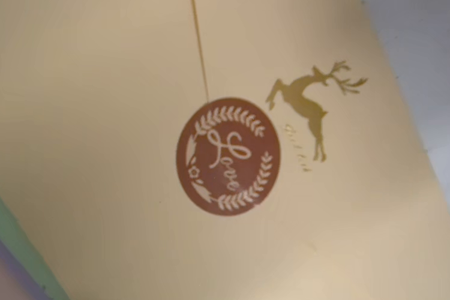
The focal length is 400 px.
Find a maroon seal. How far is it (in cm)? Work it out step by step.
Location: (228, 143)
Opposite edges: (176, 156), (279, 156)
Span in pixels = 279 − 176 = 103 px
Physical span ≈ 3.2 cm
Depth = focal length × physical span / span in pixels = 400 × 3.2 / 103 = 12.4 cm
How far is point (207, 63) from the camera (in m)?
0.116
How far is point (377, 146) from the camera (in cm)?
12.6
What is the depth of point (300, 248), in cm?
13.0
